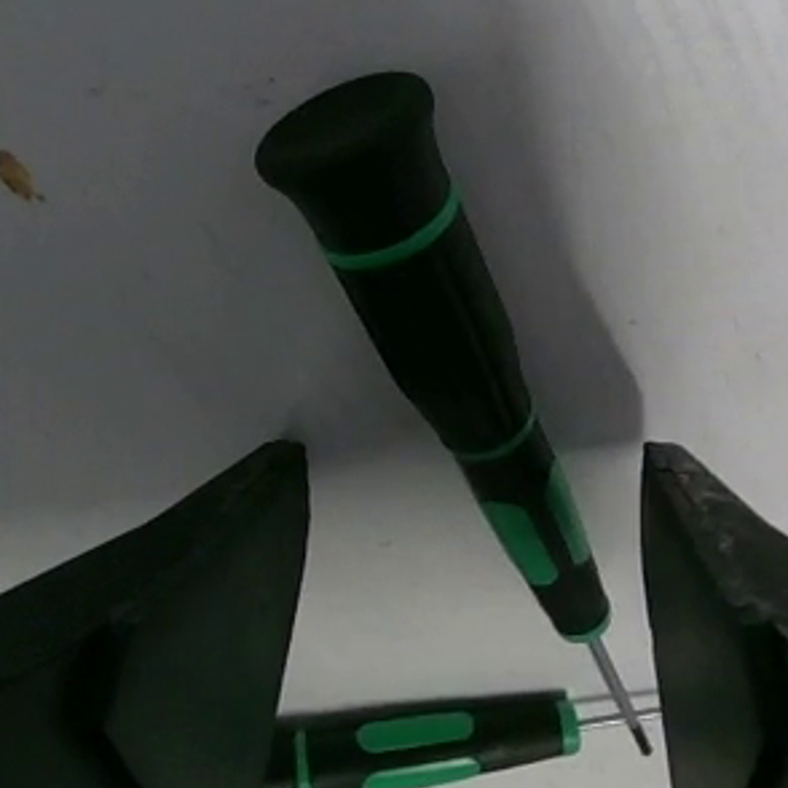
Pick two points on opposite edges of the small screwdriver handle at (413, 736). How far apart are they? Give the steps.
Actual size ≈ 1.4 cm
Opposite edges: (408, 704), (422, 786)
Size in pixels = √((422 - 408)² + (786 - 704)²) = 83 px
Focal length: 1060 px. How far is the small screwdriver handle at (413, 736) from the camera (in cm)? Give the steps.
Depth = focal length · actual size / size in pixels = 1060 · 1.4 / 83 = 17.9 cm
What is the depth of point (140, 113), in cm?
11.5
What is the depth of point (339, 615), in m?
0.173
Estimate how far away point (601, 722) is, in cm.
20.6
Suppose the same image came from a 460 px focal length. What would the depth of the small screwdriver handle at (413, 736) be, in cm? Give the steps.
Depth = focal length · actual size / size in pixels = 460 · 1.4 / 83 = 7.8 cm
